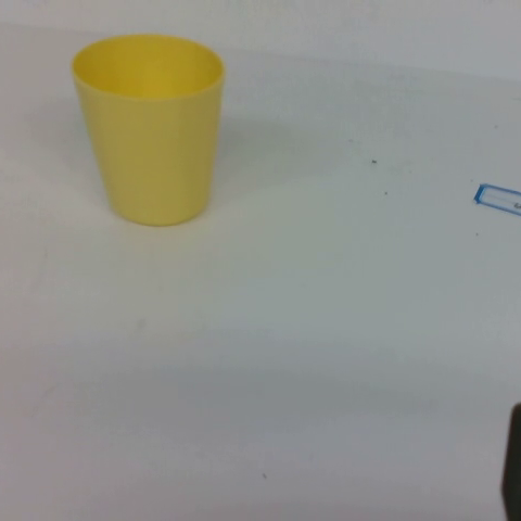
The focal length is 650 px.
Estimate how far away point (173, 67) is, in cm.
38.0
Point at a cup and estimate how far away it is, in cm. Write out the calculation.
Location: (149, 87)
Edges: (148, 35), (148, 224)
Span in the image = 224 - 35 = 189 px
Physical span ~ 10.7 cm
Distance = focal length * physical span / span in the image = 650 * 10.7 / 189 = 36.8 cm
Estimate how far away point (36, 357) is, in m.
0.30
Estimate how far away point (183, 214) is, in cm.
37.6
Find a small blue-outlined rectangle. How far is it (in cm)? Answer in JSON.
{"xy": [506, 200], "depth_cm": 41.9}
